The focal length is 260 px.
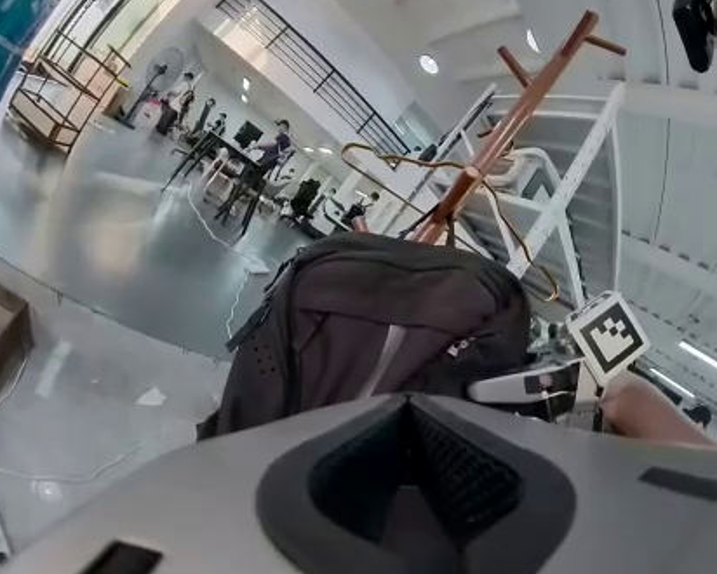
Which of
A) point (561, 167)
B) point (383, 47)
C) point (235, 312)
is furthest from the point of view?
point (383, 47)

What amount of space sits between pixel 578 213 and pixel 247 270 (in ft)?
7.540

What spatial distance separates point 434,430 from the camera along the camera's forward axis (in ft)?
0.294

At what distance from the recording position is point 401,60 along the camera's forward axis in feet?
16.000

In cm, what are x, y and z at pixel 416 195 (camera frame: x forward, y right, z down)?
(102.2, 23.5, -37.8)

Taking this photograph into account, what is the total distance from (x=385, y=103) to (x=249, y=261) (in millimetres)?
5602

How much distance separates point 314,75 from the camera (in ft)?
15.974

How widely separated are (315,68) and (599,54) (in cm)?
579.8

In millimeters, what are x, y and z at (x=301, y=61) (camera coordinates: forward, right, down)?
(4655, -1423, -4897)

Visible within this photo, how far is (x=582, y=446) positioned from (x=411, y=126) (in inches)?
290.36

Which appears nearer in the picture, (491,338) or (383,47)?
(491,338)

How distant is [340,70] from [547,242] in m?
6.445

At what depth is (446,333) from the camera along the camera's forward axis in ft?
0.831

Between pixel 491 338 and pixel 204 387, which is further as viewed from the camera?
pixel 204 387

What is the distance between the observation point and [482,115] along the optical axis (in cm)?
96.7

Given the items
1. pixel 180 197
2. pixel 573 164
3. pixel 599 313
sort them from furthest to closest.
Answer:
pixel 180 197
pixel 573 164
pixel 599 313

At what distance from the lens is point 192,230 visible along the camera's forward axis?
6.786ft

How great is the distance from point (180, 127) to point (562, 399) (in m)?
6.358

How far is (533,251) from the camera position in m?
0.578

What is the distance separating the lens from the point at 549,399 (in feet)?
0.724

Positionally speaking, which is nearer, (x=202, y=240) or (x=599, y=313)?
(x=599, y=313)

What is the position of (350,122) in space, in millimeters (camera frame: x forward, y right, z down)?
(5564, -282, -3868)

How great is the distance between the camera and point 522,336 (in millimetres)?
254
